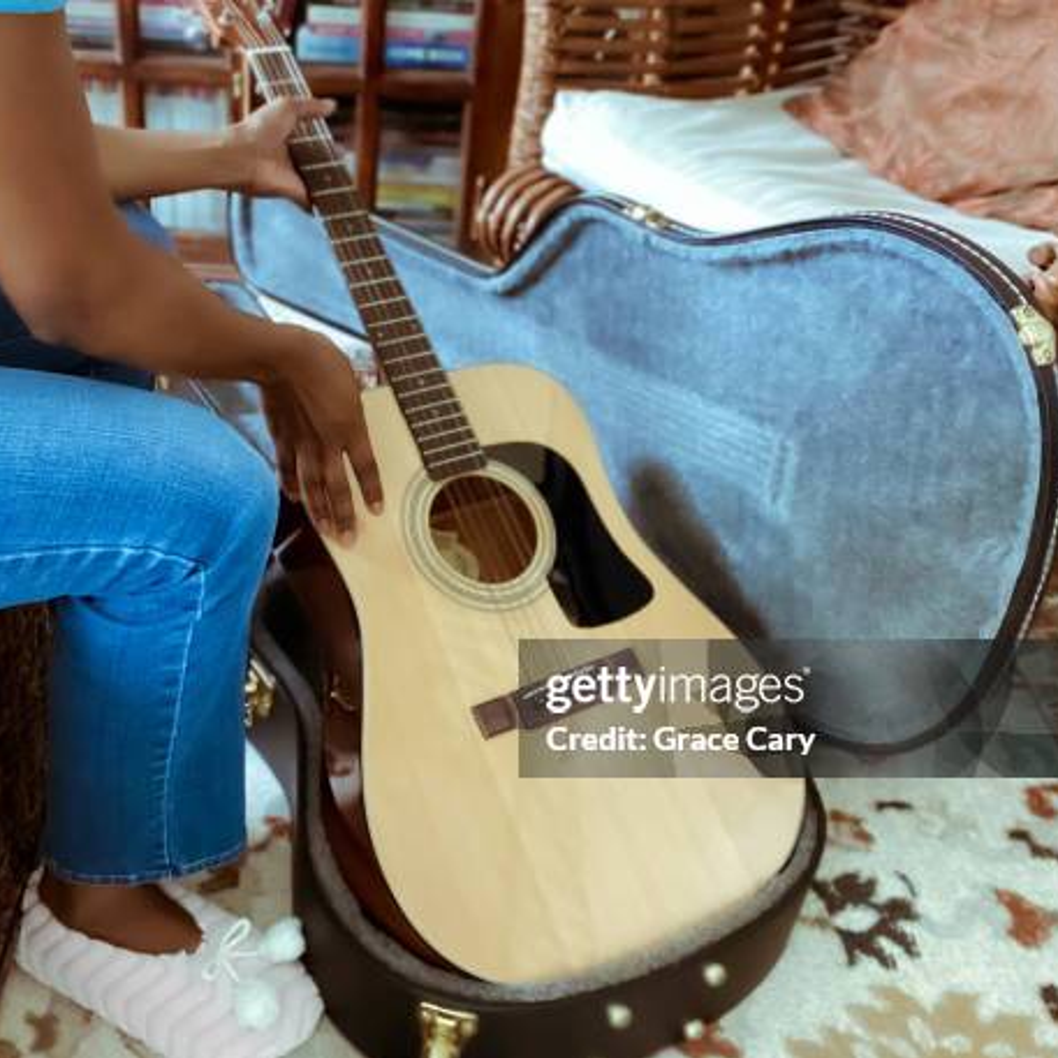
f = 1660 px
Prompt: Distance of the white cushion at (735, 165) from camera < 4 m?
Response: Yes.

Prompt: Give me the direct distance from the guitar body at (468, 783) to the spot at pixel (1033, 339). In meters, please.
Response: 0.57 m.

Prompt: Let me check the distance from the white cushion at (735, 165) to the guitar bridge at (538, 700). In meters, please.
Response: 0.82 m.

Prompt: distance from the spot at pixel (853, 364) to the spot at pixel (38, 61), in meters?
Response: 0.77 m.

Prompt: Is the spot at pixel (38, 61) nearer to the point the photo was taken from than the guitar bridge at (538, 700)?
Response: Yes.

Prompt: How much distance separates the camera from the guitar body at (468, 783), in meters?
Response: 1.31 m.

